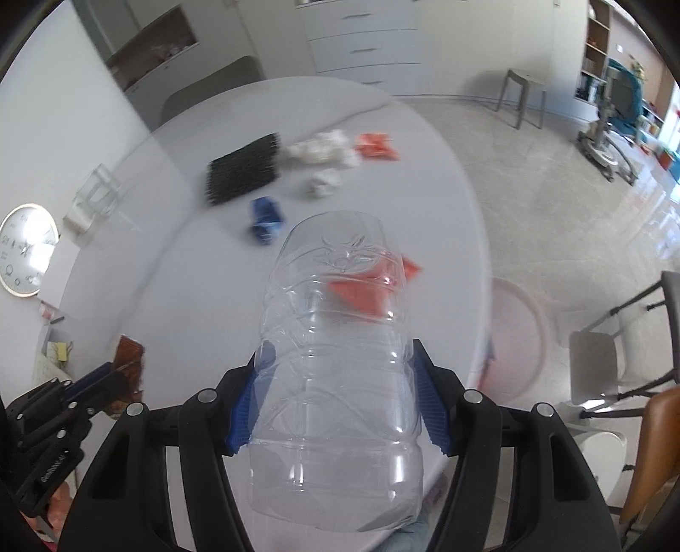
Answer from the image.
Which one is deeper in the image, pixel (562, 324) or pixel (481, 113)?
Pixel (481, 113).

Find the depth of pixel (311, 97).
47.9 cm.

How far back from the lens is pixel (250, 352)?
24.8 cm.

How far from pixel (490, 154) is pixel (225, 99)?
149.2 cm.

